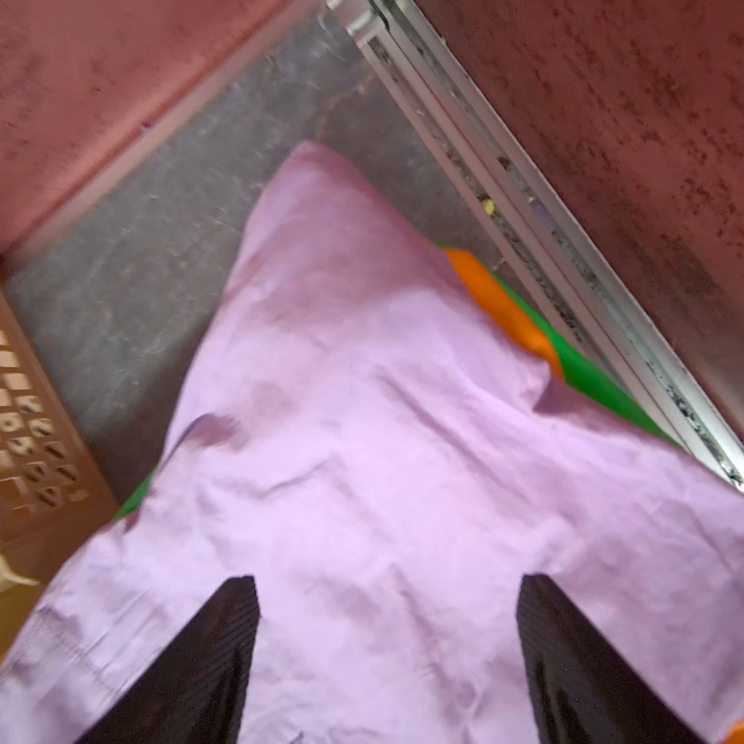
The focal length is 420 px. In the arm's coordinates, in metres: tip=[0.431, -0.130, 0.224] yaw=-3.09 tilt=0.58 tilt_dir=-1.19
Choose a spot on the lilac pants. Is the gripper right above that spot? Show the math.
Lilac pants: pixel (374, 451)
Where the gripper would land: (426, 508)
Gap right in the image ≈ -0.022 m
Gap up in the image ≈ 0.024 m
Image right, in the arm's axes = (cos(yaw), sin(yaw)) = (cos(-3.09), sin(-3.09)) = (-0.999, -0.052)
Image up, in the arm's axes = (-sin(yaw), cos(yaw)) = (0.052, -0.999)
Move = gap right × image right + gap up × image up = -0.022 × (-0.999, -0.052) + 0.024 × (0.052, -0.999) = (0.023, -0.023) m
New position = tip + move = (0.431, -0.130) + (0.023, -0.023) = (0.454, -0.153) m
Distance to move = √(0.023² + (-0.023)²) = 0.033 m
Lined up (within 0.02 m)? 0.033 ≥ 0.02, so no
